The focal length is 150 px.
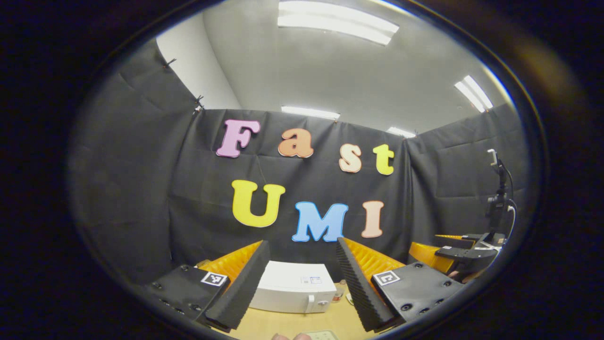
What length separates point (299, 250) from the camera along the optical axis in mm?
919

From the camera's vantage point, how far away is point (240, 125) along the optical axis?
1.067 meters

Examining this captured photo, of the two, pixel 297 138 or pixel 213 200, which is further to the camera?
pixel 297 138

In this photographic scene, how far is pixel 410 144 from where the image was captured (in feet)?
3.795

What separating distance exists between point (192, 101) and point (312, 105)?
233.8 cm

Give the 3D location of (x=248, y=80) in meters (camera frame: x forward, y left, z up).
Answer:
(2.104, 1.009, 1.940)

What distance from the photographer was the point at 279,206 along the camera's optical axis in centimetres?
98.3

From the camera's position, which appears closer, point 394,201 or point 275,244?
point 275,244

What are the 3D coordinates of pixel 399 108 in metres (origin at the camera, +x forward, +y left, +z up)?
(2.321, -1.918, 1.490)

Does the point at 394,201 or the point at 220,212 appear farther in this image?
the point at 394,201

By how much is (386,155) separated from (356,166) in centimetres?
34.6

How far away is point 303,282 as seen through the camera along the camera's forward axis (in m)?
0.534

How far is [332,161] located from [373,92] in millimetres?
2129

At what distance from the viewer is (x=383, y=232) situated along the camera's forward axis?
3.242ft

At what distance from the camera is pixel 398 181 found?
3.664ft

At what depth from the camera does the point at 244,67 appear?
178.7 centimetres

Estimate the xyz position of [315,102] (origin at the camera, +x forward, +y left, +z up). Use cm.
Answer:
(266.5, -22.6, 161.0)

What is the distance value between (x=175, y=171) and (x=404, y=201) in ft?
6.068

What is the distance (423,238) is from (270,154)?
4.574 ft

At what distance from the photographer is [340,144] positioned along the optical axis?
111.3 cm

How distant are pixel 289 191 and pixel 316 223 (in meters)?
0.315
